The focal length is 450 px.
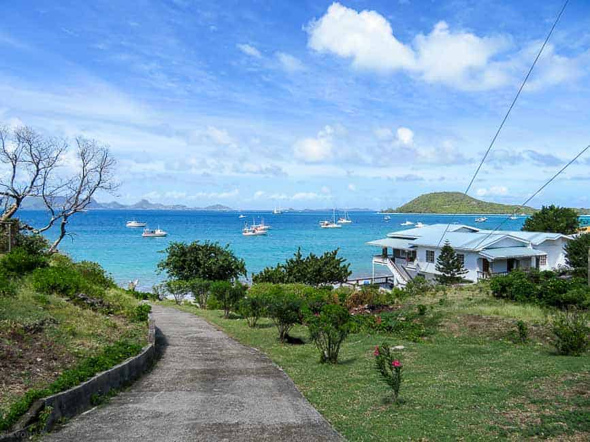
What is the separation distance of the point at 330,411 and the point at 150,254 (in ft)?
221

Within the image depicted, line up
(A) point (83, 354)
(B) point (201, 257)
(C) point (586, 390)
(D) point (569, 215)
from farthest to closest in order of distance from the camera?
(D) point (569, 215), (B) point (201, 257), (A) point (83, 354), (C) point (586, 390)

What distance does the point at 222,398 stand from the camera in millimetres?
7148

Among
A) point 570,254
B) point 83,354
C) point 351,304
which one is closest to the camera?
point 83,354

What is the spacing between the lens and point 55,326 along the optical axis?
9117 millimetres

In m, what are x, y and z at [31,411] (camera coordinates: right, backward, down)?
(-3.16, -5.36, 2.28)

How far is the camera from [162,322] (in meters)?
16.0

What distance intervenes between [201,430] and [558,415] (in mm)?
4390

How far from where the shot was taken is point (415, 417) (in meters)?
5.91

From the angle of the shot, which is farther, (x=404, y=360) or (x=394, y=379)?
(x=404, y=360)

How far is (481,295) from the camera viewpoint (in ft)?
67.1

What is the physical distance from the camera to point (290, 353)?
443 inches

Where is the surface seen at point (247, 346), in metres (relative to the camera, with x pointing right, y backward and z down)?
(-1.31, -12.25, 3.44)

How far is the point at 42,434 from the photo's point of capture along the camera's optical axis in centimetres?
530

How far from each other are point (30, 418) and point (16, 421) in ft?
0.46

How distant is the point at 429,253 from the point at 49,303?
30.7 metres

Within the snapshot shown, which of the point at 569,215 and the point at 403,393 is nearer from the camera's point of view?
the point at 403,393

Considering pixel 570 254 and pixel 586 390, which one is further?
pixel 570 254

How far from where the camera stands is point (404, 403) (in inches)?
260

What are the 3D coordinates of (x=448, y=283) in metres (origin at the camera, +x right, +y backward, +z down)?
(10.49, -30.48, 4.25)

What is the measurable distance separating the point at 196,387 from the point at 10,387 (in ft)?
9.26

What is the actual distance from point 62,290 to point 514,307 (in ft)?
48.8

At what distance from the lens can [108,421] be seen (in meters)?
5.93
